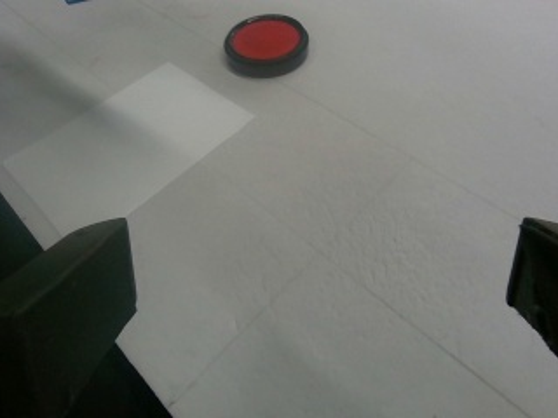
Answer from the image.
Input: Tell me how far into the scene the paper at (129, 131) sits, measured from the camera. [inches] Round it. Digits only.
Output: 11
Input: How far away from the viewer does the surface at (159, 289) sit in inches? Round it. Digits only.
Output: 8
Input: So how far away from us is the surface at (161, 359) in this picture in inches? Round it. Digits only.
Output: 7
